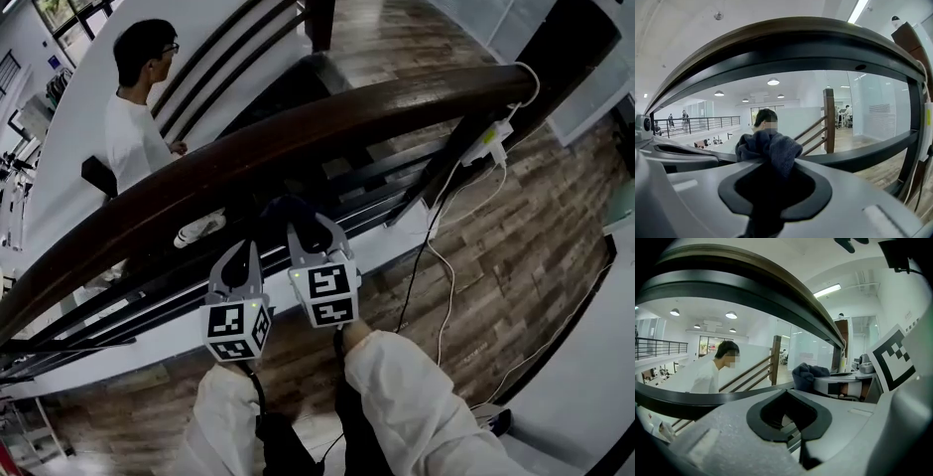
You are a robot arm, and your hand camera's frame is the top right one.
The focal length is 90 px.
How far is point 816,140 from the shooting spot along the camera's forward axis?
1524 mm

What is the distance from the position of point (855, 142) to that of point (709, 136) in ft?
22.899

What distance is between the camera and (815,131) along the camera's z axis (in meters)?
1.514

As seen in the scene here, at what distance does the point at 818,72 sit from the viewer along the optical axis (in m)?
2.384

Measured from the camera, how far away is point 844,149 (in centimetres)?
165.2

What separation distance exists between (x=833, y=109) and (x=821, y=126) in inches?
14.58

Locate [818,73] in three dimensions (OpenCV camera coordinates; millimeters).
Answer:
(1089, -1422, 2385)

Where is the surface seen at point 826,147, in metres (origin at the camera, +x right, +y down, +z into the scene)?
(0.778, 0.522, 1.463)

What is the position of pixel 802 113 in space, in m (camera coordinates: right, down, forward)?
(0.336, -0.102, 1.538)

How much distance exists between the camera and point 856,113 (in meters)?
2.398

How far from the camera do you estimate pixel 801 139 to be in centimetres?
153.2

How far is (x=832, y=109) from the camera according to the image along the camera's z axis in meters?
1.361

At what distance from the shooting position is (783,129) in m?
1.573

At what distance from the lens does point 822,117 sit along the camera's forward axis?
1.468 m

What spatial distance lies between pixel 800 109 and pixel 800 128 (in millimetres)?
341

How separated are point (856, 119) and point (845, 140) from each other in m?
0.881

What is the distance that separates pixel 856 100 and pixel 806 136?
2.380 metres
